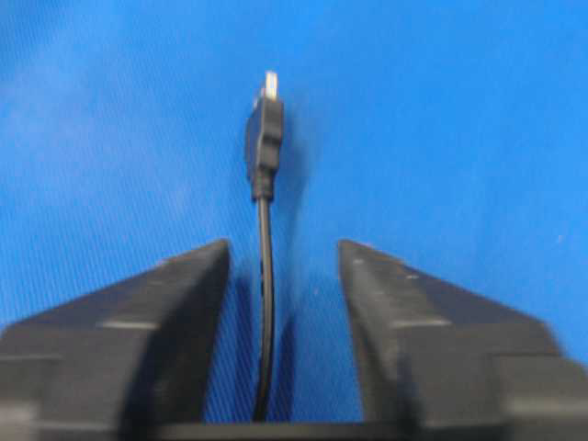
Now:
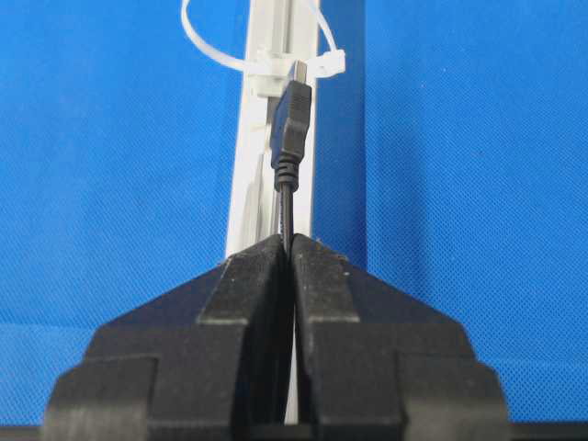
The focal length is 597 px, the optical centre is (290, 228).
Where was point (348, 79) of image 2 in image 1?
out of view
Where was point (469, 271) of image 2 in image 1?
out of view
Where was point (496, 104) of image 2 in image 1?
out of view
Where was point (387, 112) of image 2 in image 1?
out of view
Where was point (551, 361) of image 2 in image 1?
out of view
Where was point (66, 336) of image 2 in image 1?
out of view
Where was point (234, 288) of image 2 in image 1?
on the gripper
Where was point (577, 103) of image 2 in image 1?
out of view
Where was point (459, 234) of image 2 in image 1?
out of view
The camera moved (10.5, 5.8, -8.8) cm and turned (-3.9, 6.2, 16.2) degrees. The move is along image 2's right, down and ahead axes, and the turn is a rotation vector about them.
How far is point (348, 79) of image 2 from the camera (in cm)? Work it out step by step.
Same point in image 1: out of view, so can't triangulate
Depth ≈ 26.6 cm
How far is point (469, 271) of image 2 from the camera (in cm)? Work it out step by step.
Same point in image 1: out of view, so can't triangulate
Depth ≈ 22.8 cm
